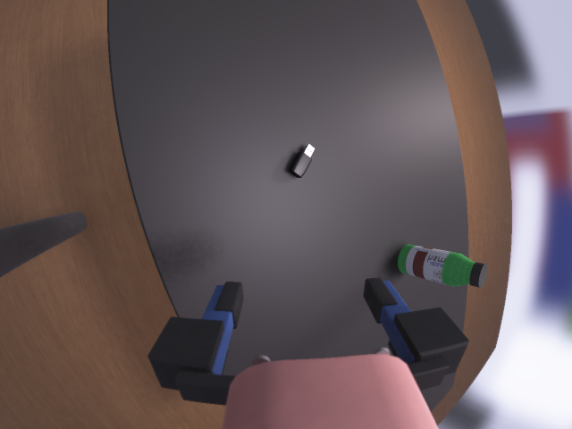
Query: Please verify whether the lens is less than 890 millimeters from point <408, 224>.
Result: Yes
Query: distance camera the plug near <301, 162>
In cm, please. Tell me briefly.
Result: The plug near <301, 162> lies at roughly 25.2 centimeters from the camera.
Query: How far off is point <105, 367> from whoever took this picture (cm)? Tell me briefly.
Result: Point <105, 367> appears at a camera distance of 90.1 centimeters.
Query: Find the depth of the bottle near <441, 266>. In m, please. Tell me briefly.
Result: The camera sees the bottle near <441, 266> at a depth of 0.287 meters.
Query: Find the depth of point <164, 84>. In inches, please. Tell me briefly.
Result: Relative to the camera, point <164, 84> sits at a depth of 7.7 inches.
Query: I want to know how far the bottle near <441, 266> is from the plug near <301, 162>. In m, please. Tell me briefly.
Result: The distance from the bottle near <441, 266> to the plug near <301, 162> is 0.217 meters.
